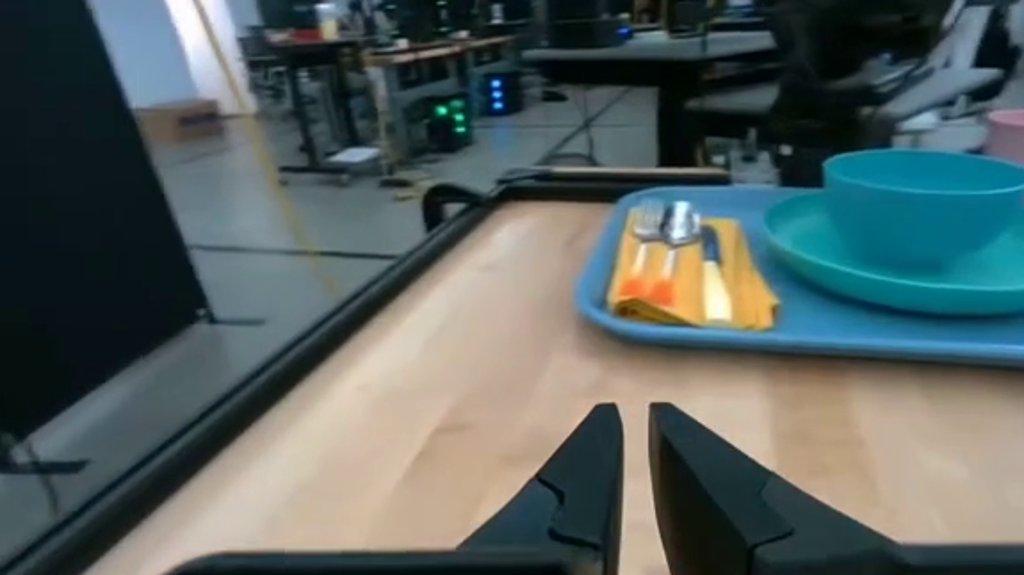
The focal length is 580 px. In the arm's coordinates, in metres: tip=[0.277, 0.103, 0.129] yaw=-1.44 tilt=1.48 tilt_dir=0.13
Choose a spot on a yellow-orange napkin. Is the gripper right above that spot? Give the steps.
Yellow-orange napkin: at (754, 298)
Going straight down, the gripper lands: below the image
Error right in the image ≈ 0.120 m
Error up in the image ≈ 0.314 m
Image right, in the arm's axes = (cos(yaw), sin(yaw)) = (cos(-1.44), sin(-1.44)) = (0.130, -0.991)
Image up, in the arm's axes = (-sin(yaw), cos(yaw)) = (0.991, 0.130)
Move = error right × image right + error up × image up = 0.120 × (0.130, -0.991) + 0.314 × (0.991, 0.130) = (0.327, -0.078) m
Target = tip + move = (0.277, 0.103) + (0.327, -0.078) = (0.604, 0.025) m
Length of the move = √(0.327² + (-0.078)²) = 0.336 m
Lined up (within 0.02 m)? 0.336 ≥ 0.02, so no
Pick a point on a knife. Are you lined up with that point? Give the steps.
Knife: at (718, 298)
Going straight down, the gripper lands: below the image
Error right in the image ≈ 0.092 m
Error up in the image ≈ 0.310 m
Image right, in the arm's axes = (cos(yaw), sin(yaw)) = (cos(-1.44), sin(-1.44)) = (0.130, -0.991)
Image up, in the arm's axes = (-sin(yaw), cos(yaw)) = (0.991, 0.130)
Move = error right × image right + error up × image up = 0.092 × (0.130, -0.991) + 0.310 × (0.991, 0.130) = (0.319, -0.051) m
Target = tip + move = (0.277, 0.103) + (0.319, -0.051) = (0.596, 0.052) m
Length of the move = √(0.319² + (-0.051)²) = 0.323 m
Lined up (within 0.02 m)? 0.323 ≥ 0.02, so no
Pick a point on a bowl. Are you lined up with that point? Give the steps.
Bowl: at (923, 205)
Going straight down, the gripper lands: below the image
Error right in the image ≈ 0.235 m
Error up in the image ≈ 0.312 m
Image right, in the arm's axes = (cos(yaw), sin(yaw)) = (cos(-1.44), sin(-1.44)) = (0.130, -0.991)
Image up, in the arm's axes = (-sin(yaw), cos(yaw)) = (0.991, 0.130)
Move = error right × image right + error up × image up = 0.235 × (0.130, -0.991) + 0.312 × (0.991, 0.130) = (0.340, -0.192) m
Target = tip + move = (0.277, 0.103) + (0.340, -0.192) = (0.617, -0.089) m
Length of the move = √(0.340² + (-0.192)²) = 0.390 m
Lined up (within 0.02 m)? 0.390 ≥ 0.02, so no
